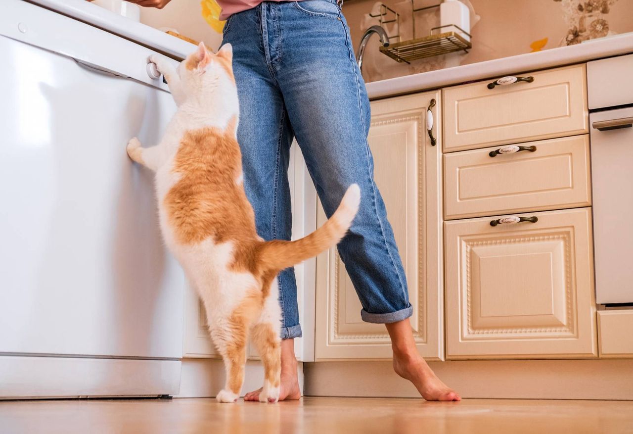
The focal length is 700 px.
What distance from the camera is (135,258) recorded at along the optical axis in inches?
58.4

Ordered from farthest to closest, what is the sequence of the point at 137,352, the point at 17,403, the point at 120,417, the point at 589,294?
the point at 589,294 > the point at 137,352 > the point at 17,403 > the point at 120,417

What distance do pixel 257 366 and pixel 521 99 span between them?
1004mm

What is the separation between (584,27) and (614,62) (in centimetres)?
65

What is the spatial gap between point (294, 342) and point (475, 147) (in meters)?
0.75

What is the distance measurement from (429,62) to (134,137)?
4.79ft

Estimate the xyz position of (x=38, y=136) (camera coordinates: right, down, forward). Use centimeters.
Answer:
(-52, -15, 132)

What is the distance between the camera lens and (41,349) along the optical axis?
4.20ft

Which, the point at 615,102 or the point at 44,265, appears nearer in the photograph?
the point at 44,265

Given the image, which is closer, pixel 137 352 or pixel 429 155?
pixel 137 352

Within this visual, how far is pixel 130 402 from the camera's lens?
1.30 metres

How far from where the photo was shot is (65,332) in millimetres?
1323

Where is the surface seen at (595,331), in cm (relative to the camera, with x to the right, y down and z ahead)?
(68, 28, 171)

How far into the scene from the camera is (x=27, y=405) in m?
1.12

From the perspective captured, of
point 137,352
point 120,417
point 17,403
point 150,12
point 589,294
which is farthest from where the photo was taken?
point 150,12

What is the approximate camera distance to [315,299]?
212 centimetres

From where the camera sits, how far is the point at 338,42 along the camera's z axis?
150 centimetres

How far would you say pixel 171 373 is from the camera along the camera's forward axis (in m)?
1.54

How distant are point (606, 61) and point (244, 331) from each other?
1.18m

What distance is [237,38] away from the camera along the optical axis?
1555 millimetres

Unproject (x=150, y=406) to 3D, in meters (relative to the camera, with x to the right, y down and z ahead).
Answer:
(-0.27, 0.31, 1.16)

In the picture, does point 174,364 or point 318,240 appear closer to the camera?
point 318,240

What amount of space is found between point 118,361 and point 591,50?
4.46ft
